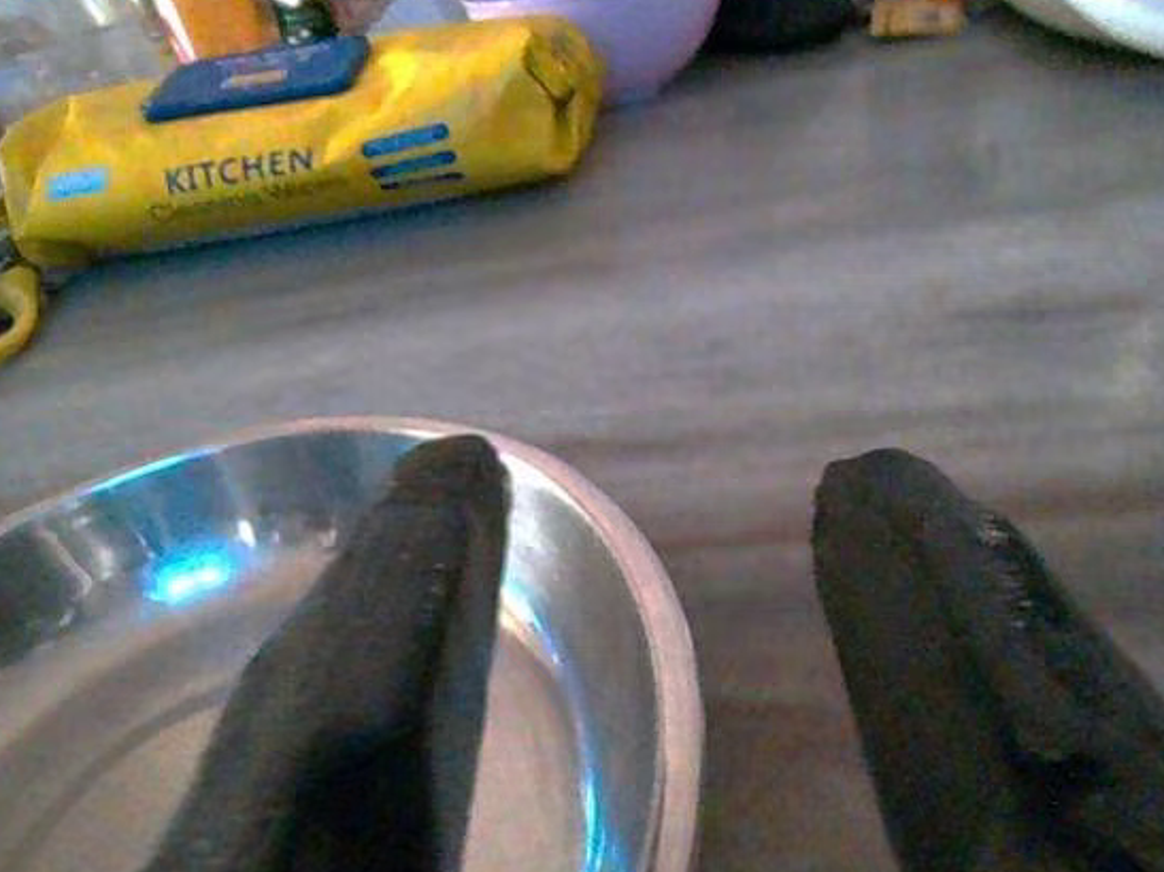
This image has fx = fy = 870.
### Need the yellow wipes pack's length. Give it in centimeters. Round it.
About 25 centimeters.

